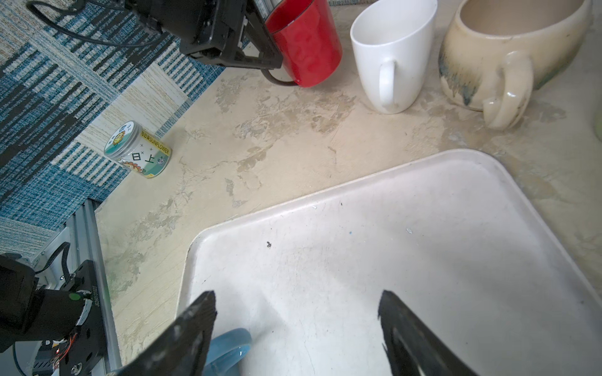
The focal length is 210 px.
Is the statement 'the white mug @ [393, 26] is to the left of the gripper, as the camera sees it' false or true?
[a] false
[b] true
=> [a] false
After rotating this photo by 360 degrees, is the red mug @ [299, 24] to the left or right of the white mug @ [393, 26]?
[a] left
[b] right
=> [a] left
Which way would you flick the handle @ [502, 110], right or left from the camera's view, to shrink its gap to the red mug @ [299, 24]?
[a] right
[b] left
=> [b] left
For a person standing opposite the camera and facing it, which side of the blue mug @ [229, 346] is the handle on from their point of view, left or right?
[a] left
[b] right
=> [a] left
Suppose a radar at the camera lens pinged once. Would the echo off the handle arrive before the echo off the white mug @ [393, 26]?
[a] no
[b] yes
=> [b] yes
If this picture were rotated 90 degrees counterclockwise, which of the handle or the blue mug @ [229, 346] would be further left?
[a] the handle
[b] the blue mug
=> [a] the handle
